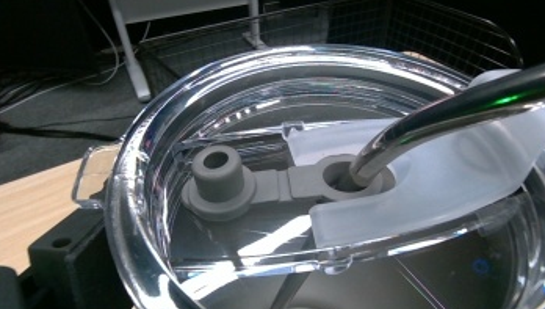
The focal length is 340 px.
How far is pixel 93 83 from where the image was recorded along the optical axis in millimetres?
1866

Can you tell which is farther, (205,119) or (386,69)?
(386,69)

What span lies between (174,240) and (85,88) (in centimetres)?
201.6

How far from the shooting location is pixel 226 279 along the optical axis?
7.4 cm

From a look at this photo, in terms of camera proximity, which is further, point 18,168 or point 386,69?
point 18,168

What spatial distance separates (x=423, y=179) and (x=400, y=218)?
0.040ft

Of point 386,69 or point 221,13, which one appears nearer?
point 386,69

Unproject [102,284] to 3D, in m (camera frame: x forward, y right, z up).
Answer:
(0.073, -0.036, -0.028)

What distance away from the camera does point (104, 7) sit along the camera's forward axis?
1818mm

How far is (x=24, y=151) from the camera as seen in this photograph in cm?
145.4

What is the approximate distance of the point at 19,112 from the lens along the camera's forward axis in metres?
1.679

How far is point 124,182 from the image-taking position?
81 millimetres

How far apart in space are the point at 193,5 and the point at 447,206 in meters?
2.111

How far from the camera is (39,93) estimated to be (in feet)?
5.906

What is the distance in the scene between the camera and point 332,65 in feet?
0.481

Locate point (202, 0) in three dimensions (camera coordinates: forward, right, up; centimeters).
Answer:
(196.3, -38.9, 86.2)

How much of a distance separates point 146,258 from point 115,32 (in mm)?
2145

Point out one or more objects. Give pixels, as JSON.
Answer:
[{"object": "metal straw", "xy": [478, 96]}, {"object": "clear plastic lid", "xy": [196, 96]}]
